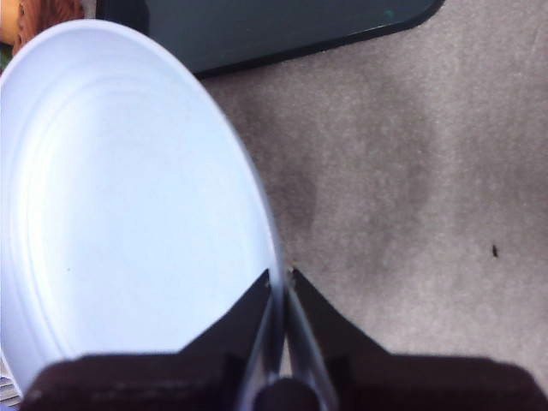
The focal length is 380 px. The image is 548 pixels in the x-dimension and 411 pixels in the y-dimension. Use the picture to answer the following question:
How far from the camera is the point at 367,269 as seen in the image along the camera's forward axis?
0.21 m

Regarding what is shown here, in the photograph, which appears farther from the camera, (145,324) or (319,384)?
(145,324)

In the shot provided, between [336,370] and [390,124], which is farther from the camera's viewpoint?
[390,124]

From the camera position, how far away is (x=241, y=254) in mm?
151

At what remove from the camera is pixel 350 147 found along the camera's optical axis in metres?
0.22

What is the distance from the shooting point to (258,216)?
117 millimetres

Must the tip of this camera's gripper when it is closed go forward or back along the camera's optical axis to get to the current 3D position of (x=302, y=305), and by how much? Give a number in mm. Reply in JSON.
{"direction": "back", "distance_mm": 22}

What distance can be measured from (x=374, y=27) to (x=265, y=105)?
3.13 inches

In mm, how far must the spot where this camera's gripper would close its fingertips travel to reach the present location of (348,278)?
101

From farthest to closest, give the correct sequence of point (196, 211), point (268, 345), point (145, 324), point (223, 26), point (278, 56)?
point (223, 26)
point (278, 56)
point (145, 324)
point (196, 211)
point (268, 345)

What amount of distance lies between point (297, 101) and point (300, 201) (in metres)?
0.06

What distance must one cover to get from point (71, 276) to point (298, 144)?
14.8 centimetres

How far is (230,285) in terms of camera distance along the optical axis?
15.6 centimetres

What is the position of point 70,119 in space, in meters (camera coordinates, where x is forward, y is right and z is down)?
(0.185, -0.100, -0.041)

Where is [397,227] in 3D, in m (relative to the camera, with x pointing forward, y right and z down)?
(0.207, 0.063, 0.012)

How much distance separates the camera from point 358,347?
3.24 inches

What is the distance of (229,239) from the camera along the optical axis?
154 millimetres

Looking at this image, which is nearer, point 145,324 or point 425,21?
point 145,324

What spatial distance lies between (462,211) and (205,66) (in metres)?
0.19

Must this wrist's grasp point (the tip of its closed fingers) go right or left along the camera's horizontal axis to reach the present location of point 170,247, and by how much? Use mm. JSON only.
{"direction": "left", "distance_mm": 50}

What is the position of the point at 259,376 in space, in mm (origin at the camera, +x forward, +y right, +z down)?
(94, -5, 42)

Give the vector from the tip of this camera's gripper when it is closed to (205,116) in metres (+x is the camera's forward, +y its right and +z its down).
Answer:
(0.024, -0.029, -0.063)

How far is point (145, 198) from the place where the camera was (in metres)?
0.18

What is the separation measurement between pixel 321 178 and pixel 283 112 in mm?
51

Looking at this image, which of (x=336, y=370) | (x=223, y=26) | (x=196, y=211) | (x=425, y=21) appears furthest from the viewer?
(x=223, y=26)

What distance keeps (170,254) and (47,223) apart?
8.5 centimetres

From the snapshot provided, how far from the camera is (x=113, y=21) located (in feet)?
1.08
